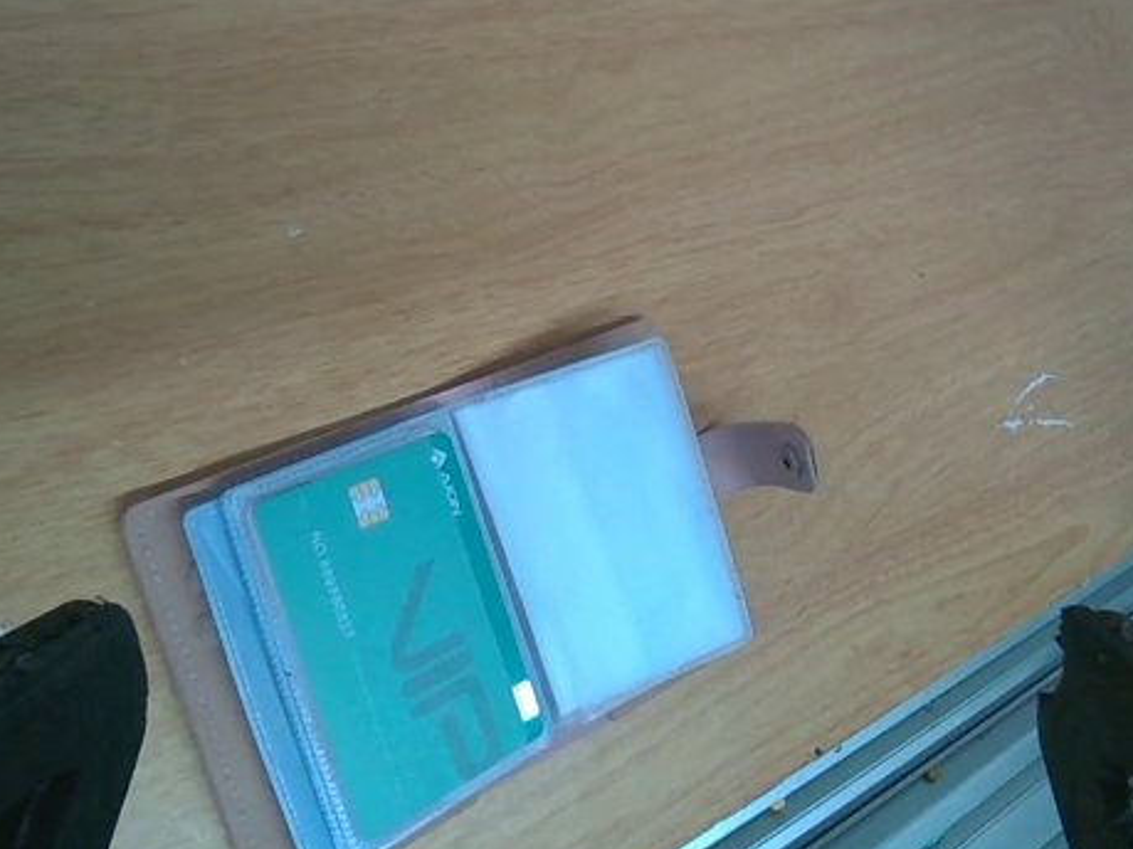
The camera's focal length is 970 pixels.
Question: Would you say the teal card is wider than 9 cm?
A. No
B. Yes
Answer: A

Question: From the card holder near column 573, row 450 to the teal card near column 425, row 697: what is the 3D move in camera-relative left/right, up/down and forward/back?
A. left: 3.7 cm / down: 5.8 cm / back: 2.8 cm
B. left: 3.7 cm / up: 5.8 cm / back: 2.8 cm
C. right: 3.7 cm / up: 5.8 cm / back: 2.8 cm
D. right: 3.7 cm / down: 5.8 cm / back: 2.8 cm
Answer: A

